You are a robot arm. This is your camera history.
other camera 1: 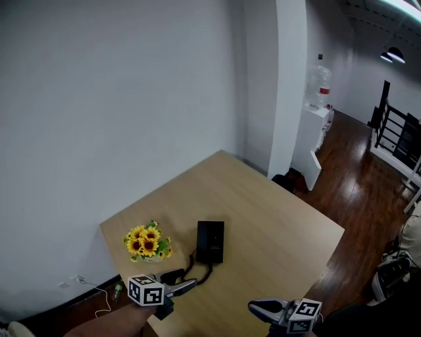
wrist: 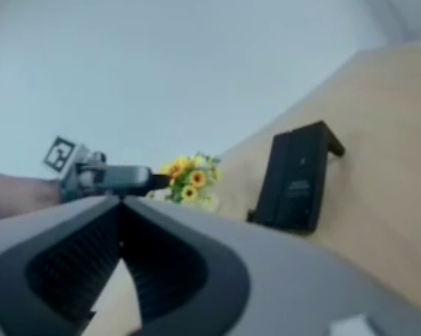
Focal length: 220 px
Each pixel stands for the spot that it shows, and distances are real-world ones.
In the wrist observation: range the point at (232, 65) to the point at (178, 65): 198 millimeters
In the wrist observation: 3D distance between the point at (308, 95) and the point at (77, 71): 924 millimeters
